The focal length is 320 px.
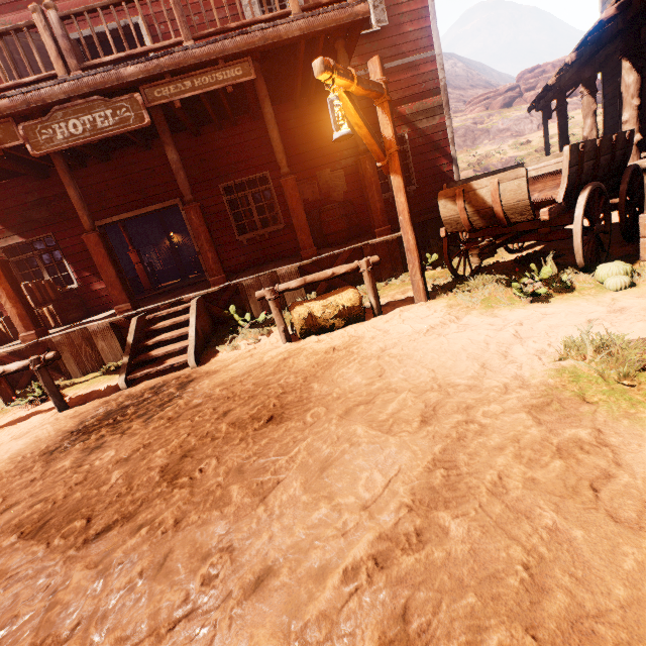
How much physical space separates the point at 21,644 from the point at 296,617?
4.82 ft

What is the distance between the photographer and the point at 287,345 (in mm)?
4961

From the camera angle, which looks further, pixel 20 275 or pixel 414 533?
pixel 20 275

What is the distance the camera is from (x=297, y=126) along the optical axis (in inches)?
342

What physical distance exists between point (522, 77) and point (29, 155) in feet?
217

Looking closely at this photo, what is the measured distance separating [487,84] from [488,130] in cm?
3328

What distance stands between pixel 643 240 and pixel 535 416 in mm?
3692

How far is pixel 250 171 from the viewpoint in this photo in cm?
884

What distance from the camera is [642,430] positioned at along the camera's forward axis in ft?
5.94

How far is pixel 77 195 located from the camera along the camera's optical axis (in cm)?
614

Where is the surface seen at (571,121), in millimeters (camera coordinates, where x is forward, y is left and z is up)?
(33281, -25637, 20749)

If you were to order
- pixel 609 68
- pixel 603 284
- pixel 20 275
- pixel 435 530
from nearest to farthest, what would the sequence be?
1. pixel 435 530
2. pixel 603 284
3. pixel 20 275
4. pixel 609 68

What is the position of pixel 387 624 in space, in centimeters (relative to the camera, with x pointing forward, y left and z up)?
(130, -26, -122)

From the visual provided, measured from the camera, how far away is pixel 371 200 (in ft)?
22.1

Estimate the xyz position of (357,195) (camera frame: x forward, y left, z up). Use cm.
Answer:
(931, -100, 368)

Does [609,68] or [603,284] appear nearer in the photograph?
[603,284]

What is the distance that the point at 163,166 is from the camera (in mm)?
8570

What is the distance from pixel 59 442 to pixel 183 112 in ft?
22.2

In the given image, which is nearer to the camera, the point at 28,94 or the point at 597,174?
the point at 597,174

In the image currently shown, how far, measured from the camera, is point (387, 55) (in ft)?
27.9

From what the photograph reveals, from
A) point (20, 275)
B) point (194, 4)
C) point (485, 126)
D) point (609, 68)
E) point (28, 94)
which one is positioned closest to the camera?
point (28, 94)

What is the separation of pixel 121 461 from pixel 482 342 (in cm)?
375

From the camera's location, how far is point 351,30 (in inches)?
234
